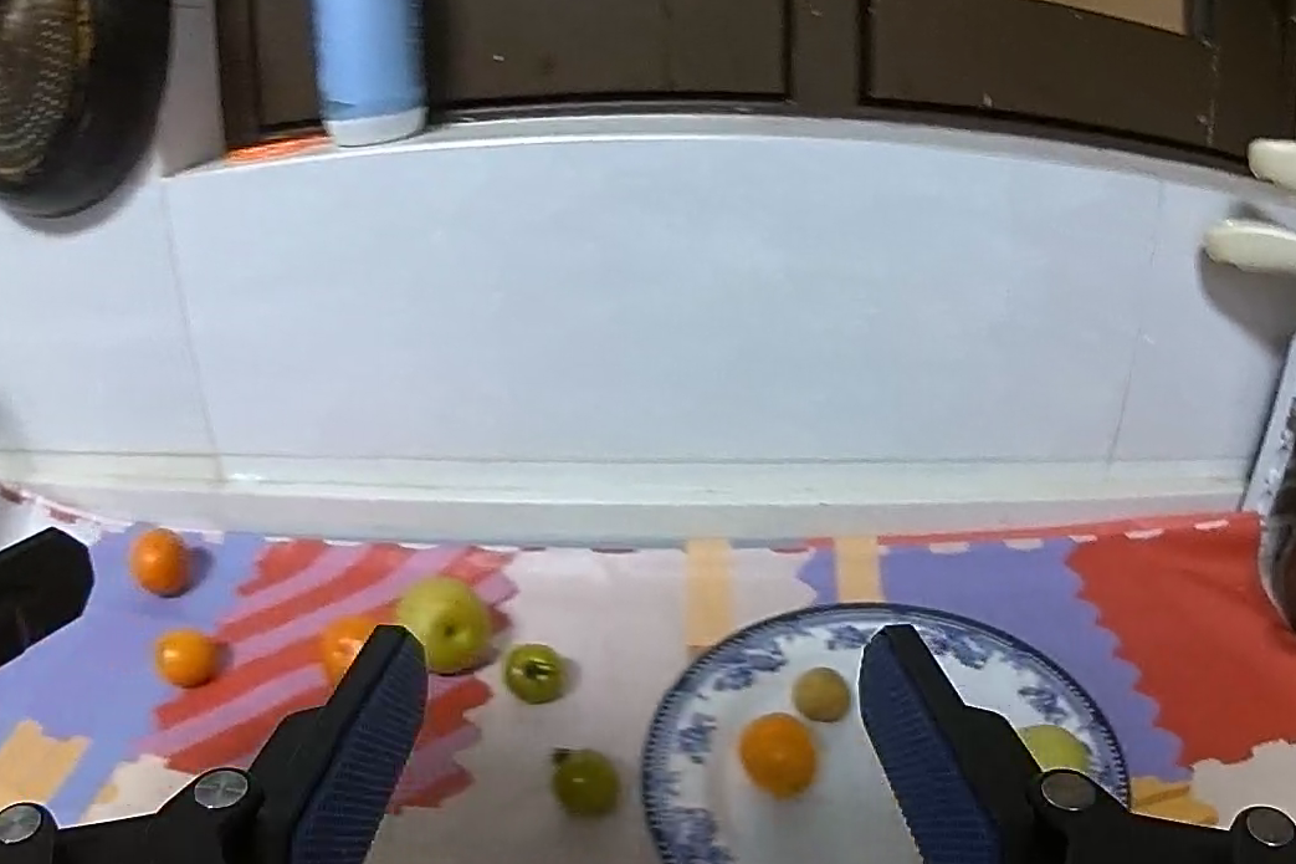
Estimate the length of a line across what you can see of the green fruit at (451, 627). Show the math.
Real size: about 4.9 cm
Edge pixels: (420, 580), (475, 664)
Size in pixels = sqrt((475 - 420)^2 + (664 - 580)^2) = 100 px
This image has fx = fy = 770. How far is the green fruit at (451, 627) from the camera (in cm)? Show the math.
Depth = focal length * real size / size in pixels = 770 * 4.9 / 100 = 37.7 cm
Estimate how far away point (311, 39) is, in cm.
40.1
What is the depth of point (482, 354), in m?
0.418
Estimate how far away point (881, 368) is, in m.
0.413
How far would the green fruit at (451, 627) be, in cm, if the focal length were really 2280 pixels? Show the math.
Depth = focal length * real size / size in pixels = 2280 * 4.9 / 100 = 111.7 cm
